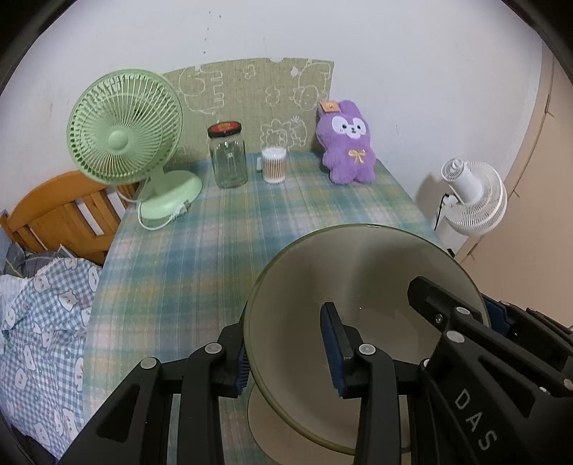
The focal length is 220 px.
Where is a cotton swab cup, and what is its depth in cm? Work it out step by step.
Location: (274, 165)
Endpoints: (261, 164), (286, 165)
Size in the image = sqrt((286 - 261)^2 + (165 - 164)^2) = 25 px
Actual size ≈ 5.4 cm
Distance = focal length * actual size / size in the image = 220 * 5.4 / 25 = 47.5 cm
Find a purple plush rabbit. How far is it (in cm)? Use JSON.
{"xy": [347, 143], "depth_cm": 44.6}
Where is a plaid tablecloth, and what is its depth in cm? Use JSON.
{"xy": [215, 250], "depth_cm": 36.3}
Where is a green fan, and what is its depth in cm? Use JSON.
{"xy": [125, 136], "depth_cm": 22.9}
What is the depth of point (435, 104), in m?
0.465
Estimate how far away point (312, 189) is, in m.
0.479
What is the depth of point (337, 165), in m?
0.470
